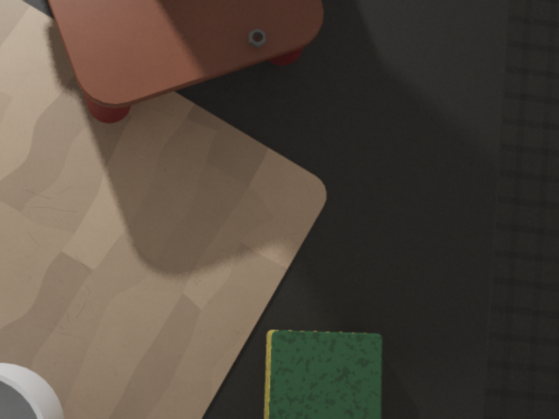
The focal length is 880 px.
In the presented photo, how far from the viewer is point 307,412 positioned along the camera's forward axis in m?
0.57

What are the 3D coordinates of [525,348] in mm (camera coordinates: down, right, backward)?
(247, 435, -1565)

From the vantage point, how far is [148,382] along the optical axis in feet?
1.92

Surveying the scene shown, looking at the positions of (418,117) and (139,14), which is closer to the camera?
(139,14)

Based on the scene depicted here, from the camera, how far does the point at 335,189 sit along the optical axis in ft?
2.04

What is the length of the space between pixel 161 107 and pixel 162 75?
77mm

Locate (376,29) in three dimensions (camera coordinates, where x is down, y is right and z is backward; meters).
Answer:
(-0.131, 0.071, -0.640)

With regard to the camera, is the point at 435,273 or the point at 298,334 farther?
the point at 435,273

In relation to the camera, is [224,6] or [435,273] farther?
[435,273]

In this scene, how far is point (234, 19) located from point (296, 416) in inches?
10.01

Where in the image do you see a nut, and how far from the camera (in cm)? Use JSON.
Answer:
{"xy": [260, 34], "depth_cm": 54.2}

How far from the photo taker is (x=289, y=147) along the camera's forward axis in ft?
2.04

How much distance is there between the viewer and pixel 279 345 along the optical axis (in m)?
0.57

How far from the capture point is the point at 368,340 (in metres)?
0.58

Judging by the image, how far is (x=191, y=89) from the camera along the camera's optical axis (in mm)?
617

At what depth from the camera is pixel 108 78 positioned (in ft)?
1.74

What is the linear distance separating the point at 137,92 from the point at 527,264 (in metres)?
1.19

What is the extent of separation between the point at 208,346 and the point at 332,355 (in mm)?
85
